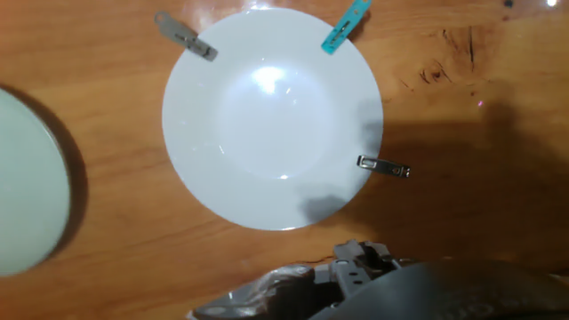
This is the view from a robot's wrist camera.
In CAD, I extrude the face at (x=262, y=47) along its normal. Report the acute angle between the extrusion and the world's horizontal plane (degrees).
58
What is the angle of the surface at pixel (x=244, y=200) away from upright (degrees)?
59
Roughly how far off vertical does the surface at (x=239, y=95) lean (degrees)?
84
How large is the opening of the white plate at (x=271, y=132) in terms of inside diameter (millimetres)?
192
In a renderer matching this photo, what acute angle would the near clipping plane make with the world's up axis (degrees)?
78
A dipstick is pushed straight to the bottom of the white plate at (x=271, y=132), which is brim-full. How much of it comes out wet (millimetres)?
28
